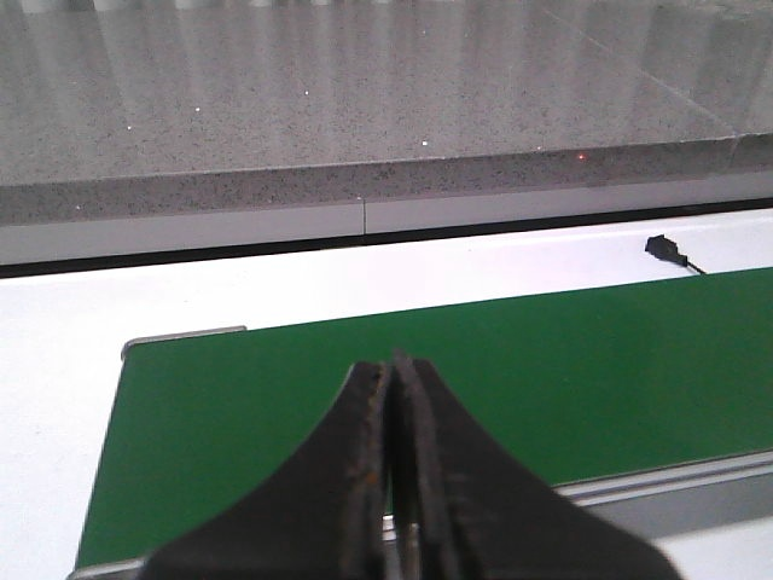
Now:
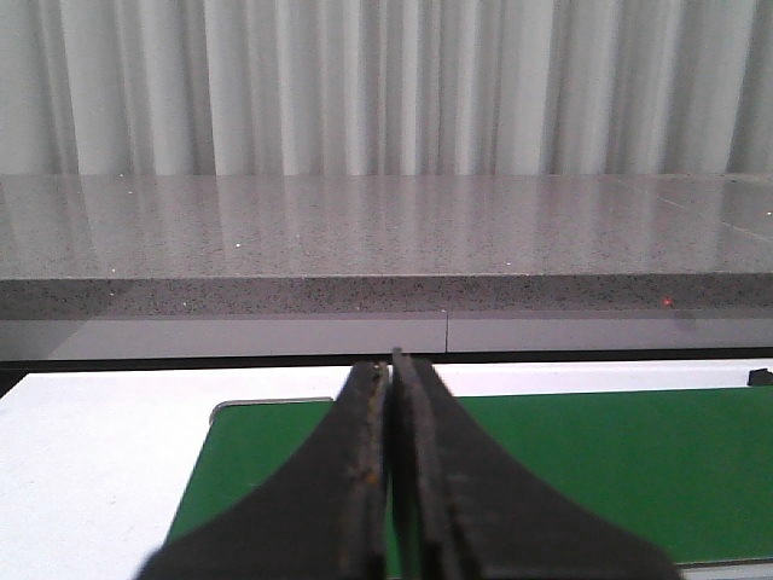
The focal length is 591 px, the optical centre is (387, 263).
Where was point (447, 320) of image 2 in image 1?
[363, 205]
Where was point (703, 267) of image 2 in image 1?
[616, 138]
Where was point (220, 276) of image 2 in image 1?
[112, 176]
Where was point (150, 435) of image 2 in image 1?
[66, 355]
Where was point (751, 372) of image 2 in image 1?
[650, 239]
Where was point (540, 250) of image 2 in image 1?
[458, 121]
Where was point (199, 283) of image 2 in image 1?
[90, 186]
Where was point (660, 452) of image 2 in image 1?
[552, 365]
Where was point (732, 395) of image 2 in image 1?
[624, 292]
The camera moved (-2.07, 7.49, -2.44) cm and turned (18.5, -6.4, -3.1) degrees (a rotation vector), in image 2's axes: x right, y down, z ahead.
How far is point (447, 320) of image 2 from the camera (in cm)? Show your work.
In image 1: (363, 205)
Lens distortion: small
Without the rotation = (363, 205) rotated by (-18.5, 6.4, 3.1) degrees = (428, 399)
Disparity in y = 399 - 320 = 79 px
Pixels from centre = 399 - 263 = 136 px
Depth = (focal length × move down - pixels from centre × move ahead) / disparity = (591 × 7.49 - 136 × (-2.44)) / 79 = (4426.59 - (-331.84)) / 79 = 4758.43 / 79 = 60.2 cm
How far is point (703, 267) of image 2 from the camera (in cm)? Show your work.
In image 1: (616, 138)
Lens distortion: small
Without the rotation = (616, 138) rotated by (-18.5, 6.4, 3.1) degrees = (694, 345)
Disparity in y = 345 - 267 = 78 px
Pixels from centre = 345 - 263 = 82 px
Depth = (focal length × move down - pixels from centre × move ahead) / disparity = (591 × 7.49 - 82 × (-2.44)) / 78 = (4426.59 - (-200.08)) / 78 = 4626.67 / 78 = 59.3 cm
